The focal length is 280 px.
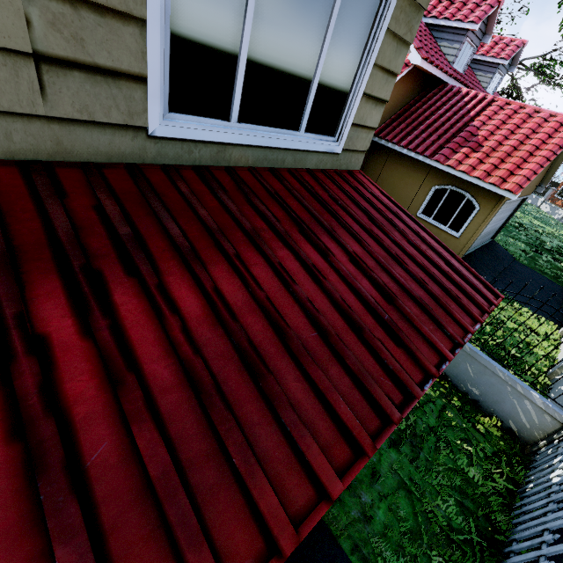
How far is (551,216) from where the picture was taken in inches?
1129

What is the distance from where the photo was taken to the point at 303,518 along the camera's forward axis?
3.11 feet

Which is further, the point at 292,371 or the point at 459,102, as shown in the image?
the point at 459,102

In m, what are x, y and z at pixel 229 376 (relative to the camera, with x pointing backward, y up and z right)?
(-1.16, -0.39, -0.22)

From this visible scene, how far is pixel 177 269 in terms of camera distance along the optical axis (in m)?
1.40

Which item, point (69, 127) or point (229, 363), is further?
point (69, 127)

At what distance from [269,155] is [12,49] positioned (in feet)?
5.35

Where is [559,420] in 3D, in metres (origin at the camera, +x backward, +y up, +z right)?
(-5.24, -2.58, 5.18)

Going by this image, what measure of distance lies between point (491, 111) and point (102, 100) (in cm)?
1517

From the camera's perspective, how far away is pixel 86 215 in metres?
1.40

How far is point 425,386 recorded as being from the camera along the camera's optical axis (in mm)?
1528

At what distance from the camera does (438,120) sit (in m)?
12.2

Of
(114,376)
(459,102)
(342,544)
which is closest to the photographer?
(114,376)

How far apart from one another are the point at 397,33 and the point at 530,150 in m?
11.3

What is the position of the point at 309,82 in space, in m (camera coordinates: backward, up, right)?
(-2.33, 1.65, 0.23)

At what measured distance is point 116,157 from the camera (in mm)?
1717

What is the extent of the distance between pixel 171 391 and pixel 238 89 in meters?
1.99

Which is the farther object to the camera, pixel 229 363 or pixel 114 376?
pixel 229 363

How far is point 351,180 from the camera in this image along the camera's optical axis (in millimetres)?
3127

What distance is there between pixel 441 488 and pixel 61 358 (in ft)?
19.4

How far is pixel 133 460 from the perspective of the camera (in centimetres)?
87

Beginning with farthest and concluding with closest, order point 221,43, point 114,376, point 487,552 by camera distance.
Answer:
point 487,552 → point 221,43 → point 114,376

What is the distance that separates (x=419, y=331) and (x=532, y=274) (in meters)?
16.8
